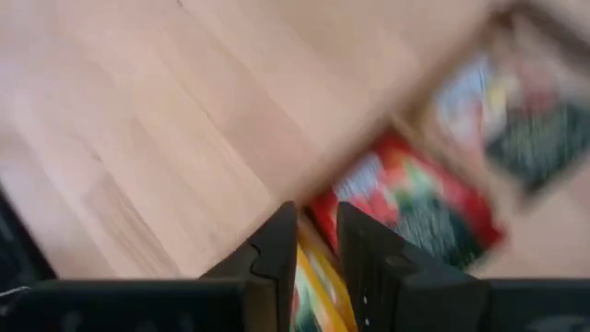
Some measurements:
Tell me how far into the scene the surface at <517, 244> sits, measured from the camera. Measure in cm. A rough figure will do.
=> 19 cm
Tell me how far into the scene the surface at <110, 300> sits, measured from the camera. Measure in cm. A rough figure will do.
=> 3 cm
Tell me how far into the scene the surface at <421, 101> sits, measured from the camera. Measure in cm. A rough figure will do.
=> 16 cm
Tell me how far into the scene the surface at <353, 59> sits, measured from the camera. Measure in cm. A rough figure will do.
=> 21 cm
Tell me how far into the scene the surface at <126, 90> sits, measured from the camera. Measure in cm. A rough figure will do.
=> 25 cm
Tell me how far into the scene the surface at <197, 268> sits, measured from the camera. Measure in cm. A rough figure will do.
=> 23 cm
